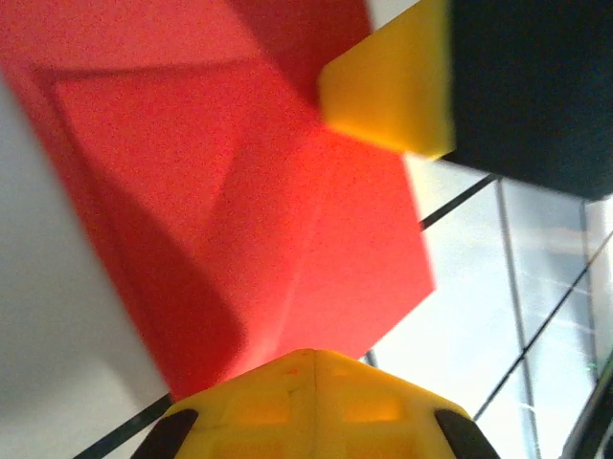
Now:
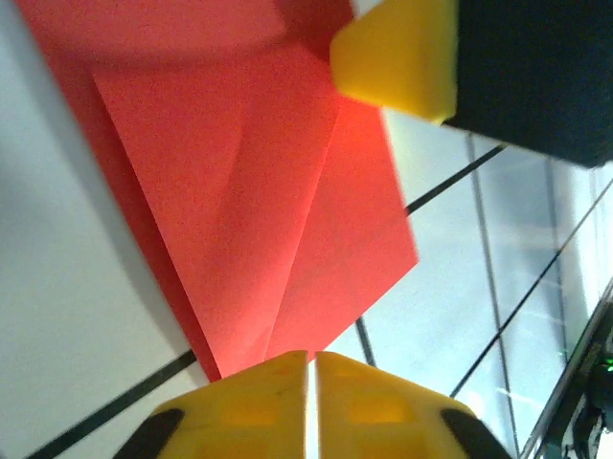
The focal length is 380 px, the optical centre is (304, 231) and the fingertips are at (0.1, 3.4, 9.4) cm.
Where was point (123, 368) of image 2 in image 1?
[82, 422]
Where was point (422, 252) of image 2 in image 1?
[439, 274]
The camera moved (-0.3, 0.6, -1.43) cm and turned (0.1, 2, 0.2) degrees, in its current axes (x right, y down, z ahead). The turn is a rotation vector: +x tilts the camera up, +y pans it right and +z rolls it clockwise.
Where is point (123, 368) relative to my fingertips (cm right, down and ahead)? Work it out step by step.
Same point in image 1: (82, 422)
Lens distortion: small
Corrected for the turn = (82, 422) rotated by (-0.1, -2, -0.2) degrees = (64, 428)
Parallax in y = 428 − 368 = 60 px
Pixels from centre = 428 − 231 = 197 px
Depth = (focal length × move down − pixels from centre × move ahead) / parallax = (380 × 0.6 − 197 × (-1.43)) / 60 = (228 − (-281.71)) / 60 = 509.71 / 60 = 8.5 cm
Right of the camera = (x − centre x) × depth / focal length = (123 − 304) × 8.5 / 380 = -4.0 cm
Down from the camera = (y − centre y) × depth / focal length = (368 − 231) × 8.5 / 380 = 3.1 cm
Offset = (right, down, depth) − fingertips = (-4.0, 3.1, 8.5) − (0.1, 3.4, 9.4) = (-4.1, -0.3, -0.9) cm
Would closing now pinch that exact spot? maybe
